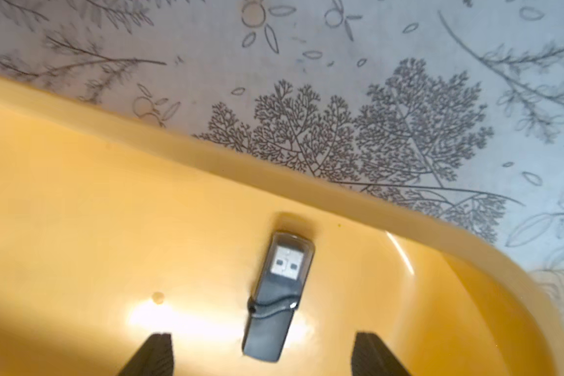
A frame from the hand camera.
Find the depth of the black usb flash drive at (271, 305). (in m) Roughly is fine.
0.14 m.

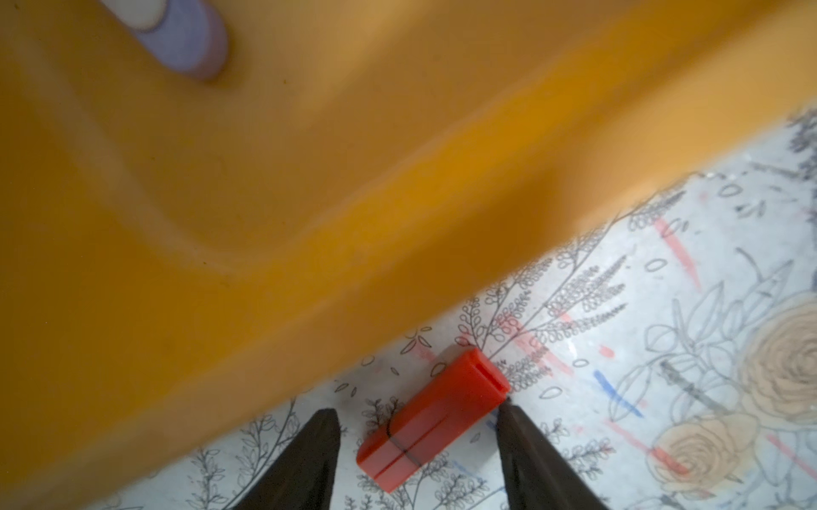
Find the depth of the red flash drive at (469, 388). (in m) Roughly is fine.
0.09 m.

